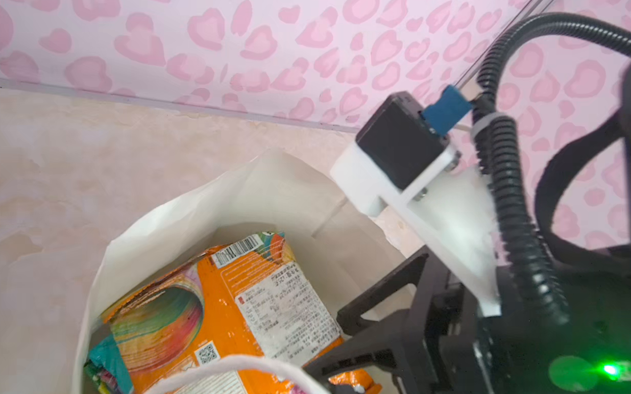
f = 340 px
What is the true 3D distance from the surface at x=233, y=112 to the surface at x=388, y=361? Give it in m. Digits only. 0.600
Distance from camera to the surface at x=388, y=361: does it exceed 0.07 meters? yes
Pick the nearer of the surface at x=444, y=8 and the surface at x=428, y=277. surface at x=428, y=277
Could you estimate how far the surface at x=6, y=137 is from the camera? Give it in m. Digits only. 0.428
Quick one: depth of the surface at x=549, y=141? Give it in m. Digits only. 0.749
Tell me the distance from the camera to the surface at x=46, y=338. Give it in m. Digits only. 0.336
